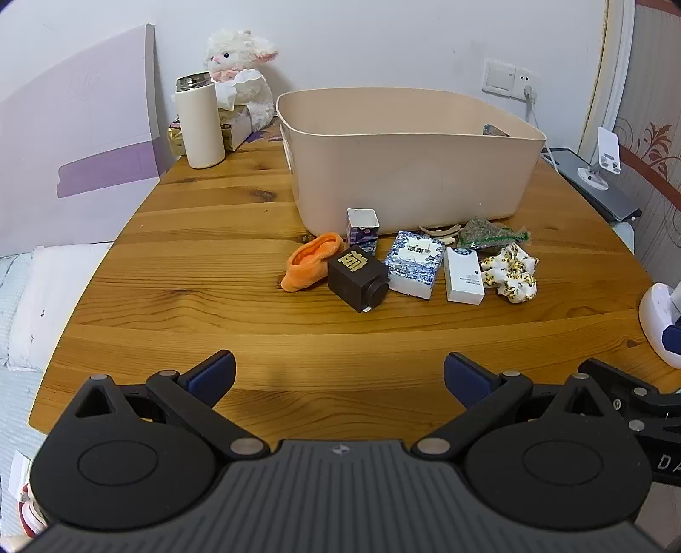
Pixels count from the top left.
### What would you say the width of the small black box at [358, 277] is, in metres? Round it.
About 0.05 metres.

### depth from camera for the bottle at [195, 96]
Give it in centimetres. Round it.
About 37 centimetres.

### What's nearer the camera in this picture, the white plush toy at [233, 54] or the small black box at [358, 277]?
The small black box.

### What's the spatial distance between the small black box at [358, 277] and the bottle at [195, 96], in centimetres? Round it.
About 37 centimetres.

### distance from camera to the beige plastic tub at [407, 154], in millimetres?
About 250 millimetres.

